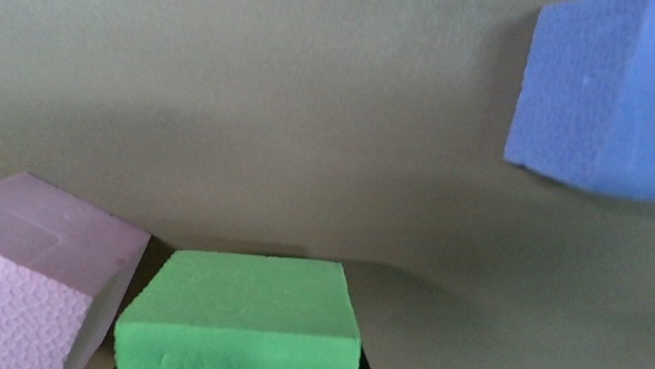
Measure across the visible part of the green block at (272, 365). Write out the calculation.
True span ≈ 5.9 cm
Endpoints: (117, 365), (359, 365)
Span in pixels = 359 − 117 = 242 px
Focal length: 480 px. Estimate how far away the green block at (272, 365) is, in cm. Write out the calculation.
Depth = focal length × true span / span in pixels = 480 × 5.9 / 242 = 11.7 cm
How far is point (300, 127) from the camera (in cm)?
19.1
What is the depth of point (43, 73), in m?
0.188
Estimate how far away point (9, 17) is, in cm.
18.4
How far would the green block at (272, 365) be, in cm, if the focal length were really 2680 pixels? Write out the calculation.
Depth = focal length × true span / span in pixels = 2680 × 5.9 / 242 = 65.3 cm
